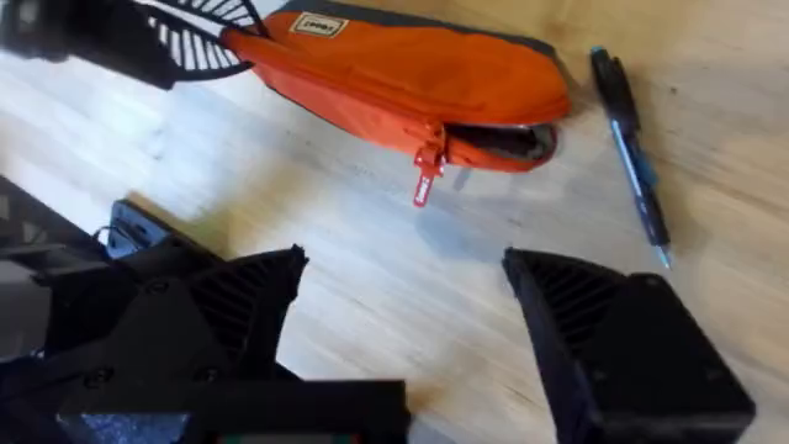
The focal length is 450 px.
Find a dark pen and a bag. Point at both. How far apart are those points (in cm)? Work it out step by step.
Dark pen: at (629, 136), depth ≈ 28.3 cm
Bag: at (395, 74), depth ≈ 25.0 cm
Offset across the image ≈ 15.0 cm
Depth offset = 28.3 - 25.0 = 3.3 cm
Straight-line distance = sqrt(offset across the image^2 + depth offset^2) = sqrt(15.0^2 + 3.3^2) = 15.4 cm
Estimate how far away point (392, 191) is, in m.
0.364
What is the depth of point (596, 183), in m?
0.304
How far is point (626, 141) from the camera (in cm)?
28.4
